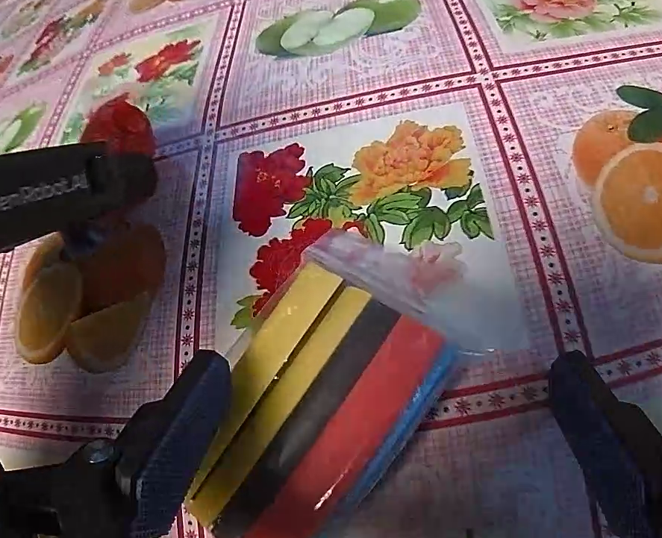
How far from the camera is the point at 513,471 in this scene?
0.105 m

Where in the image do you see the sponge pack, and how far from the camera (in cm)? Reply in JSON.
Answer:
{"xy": [330, 418], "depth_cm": 10.9}

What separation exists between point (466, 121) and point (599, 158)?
1.99 inches

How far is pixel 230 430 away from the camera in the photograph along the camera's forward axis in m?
0.114

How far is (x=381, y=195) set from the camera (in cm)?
15.3

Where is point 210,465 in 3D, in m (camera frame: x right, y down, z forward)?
(-0.033, 0.052, 0.111)

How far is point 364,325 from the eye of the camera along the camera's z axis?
11.8cm

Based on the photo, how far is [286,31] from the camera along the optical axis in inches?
8.32

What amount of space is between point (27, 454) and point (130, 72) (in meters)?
0.207

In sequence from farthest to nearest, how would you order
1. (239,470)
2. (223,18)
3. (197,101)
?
(223,18), (197,101), (239,470)

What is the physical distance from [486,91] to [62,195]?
0.492 feet

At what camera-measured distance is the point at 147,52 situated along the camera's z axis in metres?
0.240

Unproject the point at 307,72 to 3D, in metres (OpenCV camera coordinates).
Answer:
(-0.012, -0.087, 0.190)

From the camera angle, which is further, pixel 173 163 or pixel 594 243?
pixel 173 163

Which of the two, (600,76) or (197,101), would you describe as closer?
(600,76)

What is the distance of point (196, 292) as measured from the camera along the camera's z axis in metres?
0.157

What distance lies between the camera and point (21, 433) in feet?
0.492

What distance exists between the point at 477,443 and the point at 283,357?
0.056 meters
